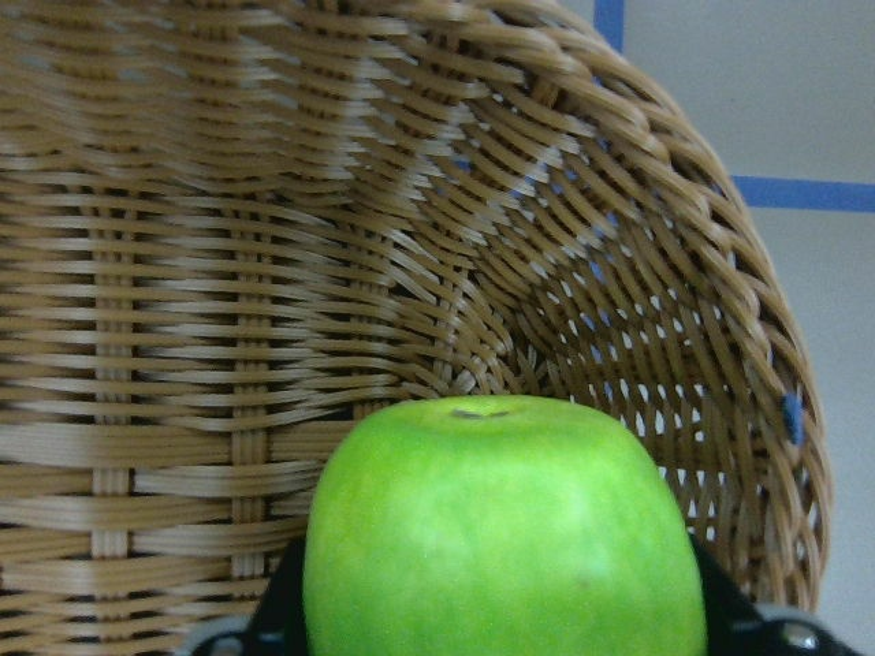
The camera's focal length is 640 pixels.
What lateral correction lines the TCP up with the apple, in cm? 0.4 to the left
